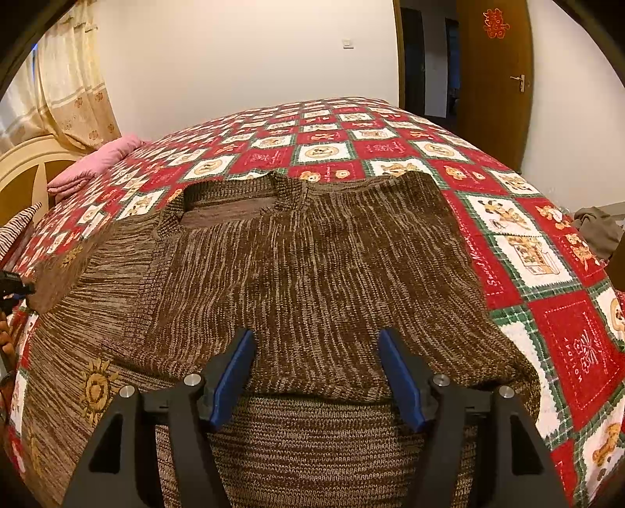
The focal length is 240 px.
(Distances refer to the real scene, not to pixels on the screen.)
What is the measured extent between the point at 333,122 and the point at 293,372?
560mm

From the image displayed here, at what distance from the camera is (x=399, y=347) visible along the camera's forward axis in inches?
3.55

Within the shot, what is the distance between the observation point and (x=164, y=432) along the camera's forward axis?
8.0 centimetres

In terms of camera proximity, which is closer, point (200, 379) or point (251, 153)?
point (200, 379)

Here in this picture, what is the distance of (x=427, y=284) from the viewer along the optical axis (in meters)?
0.126

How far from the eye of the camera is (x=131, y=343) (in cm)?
12.2

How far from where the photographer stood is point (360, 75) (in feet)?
4.975

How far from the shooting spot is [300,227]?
0.587ft

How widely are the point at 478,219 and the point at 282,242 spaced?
0.581 feet

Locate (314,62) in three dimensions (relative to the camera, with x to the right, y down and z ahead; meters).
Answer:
(-0.008, -1.672, 1.415)

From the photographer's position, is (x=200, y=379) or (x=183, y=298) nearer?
(x=200, y=379)

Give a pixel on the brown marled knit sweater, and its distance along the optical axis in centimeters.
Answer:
[313, 266], 15.0 centimeters

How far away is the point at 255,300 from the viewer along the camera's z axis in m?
0.137

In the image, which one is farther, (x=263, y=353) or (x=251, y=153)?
(x=251, y=153)

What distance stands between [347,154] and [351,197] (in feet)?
0.506

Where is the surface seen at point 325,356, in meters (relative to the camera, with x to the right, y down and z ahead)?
(0.005, 0.042, 0.109)

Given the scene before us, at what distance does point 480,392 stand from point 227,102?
2182 mm

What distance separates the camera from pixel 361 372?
0.101 metres
